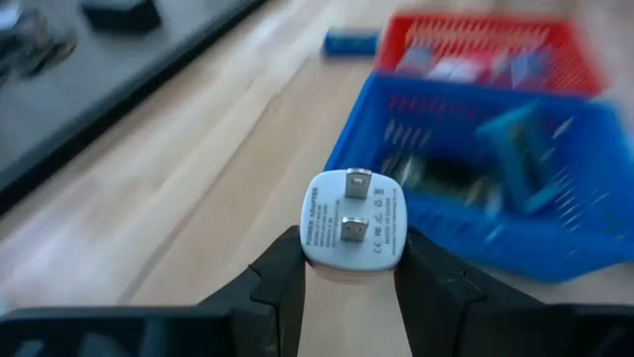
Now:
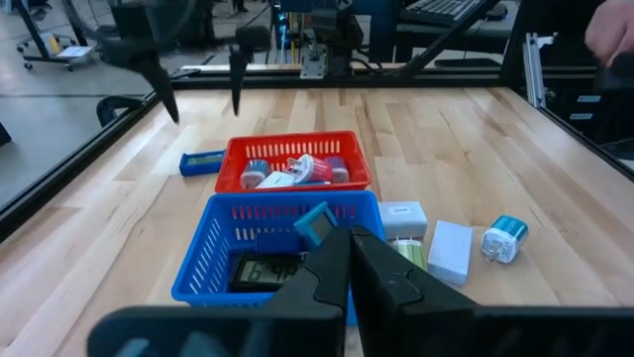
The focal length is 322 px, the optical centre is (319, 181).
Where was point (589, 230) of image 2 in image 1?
out of view
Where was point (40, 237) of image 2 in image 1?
[183, 98]
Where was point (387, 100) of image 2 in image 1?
out of view
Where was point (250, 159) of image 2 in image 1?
[415, 42]
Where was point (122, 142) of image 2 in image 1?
[261, 15]
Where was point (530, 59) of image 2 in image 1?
out of view
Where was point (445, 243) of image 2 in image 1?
out of view
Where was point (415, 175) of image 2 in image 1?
out of view
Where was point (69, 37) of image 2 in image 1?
out of view
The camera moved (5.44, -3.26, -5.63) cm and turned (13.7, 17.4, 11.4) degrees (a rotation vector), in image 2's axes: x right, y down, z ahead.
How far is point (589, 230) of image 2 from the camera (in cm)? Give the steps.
Same point in image 1: out of view, so can't triangulate
Estimated depth ≈ 33.0 cm
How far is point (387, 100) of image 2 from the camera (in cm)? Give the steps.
Same point in image 1: out of view, so can't triangulate
Estimated depth ≈ 62.3 cm
